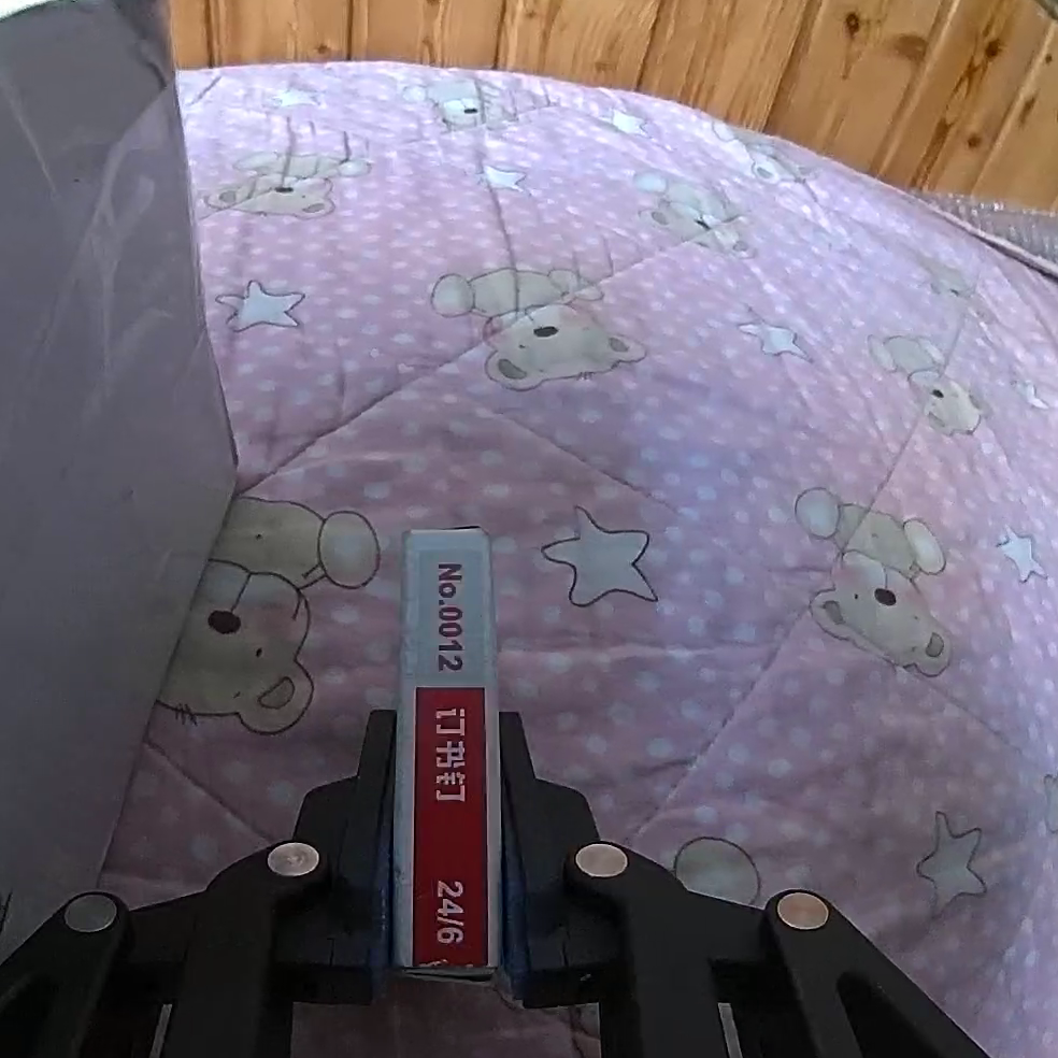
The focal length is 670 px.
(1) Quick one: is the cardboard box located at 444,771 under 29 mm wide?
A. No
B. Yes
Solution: B
